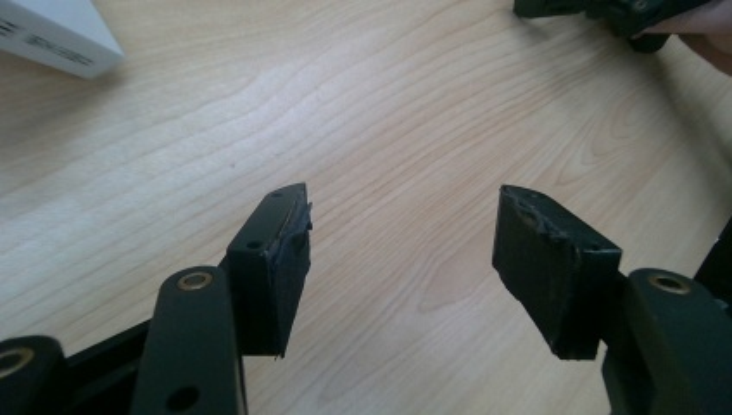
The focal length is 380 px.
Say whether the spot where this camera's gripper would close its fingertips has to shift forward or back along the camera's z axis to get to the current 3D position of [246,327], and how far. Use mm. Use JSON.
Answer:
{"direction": "back", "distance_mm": 36}

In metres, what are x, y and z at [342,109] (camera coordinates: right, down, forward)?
(-0.010, -0.046, 0.179)

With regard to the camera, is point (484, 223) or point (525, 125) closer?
point (484, 223)

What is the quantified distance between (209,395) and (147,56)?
14.5 cm

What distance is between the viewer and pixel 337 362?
0.16 m

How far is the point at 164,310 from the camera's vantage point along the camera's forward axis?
6.3 centimetres

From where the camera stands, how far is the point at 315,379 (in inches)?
5.97

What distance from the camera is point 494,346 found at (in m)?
0.19

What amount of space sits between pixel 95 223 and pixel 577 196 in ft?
0.84

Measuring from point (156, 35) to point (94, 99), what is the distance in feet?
0.12

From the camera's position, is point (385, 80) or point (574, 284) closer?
point (574, 284)

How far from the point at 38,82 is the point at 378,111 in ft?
0.44

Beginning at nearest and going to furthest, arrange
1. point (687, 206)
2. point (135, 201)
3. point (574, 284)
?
point (574, 284)
point (135, 201)
point (687, 206)

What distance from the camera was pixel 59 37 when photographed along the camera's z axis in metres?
0.11

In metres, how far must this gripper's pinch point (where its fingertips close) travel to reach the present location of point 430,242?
0.08

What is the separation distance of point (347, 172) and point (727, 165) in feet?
1.22

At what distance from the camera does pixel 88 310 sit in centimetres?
12.4

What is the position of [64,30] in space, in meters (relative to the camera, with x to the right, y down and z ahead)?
(-0.088, -0.052, 0.110)

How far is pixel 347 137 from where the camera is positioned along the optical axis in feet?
0.58

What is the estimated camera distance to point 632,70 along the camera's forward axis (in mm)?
296

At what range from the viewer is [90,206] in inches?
5.10

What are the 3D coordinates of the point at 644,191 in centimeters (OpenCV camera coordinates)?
(20.6, -1.1, 27.2)

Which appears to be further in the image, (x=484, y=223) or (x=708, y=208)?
(x=708, y=208)

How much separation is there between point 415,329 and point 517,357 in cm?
6.5

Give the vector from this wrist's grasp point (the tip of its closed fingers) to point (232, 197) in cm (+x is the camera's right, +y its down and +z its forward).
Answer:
(-6.4, -1.0, 3.8)

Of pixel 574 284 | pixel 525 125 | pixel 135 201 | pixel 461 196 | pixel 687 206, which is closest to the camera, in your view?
pixel 574 284

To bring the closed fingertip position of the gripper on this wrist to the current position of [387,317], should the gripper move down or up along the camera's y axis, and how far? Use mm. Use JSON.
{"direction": "down", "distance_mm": 43}
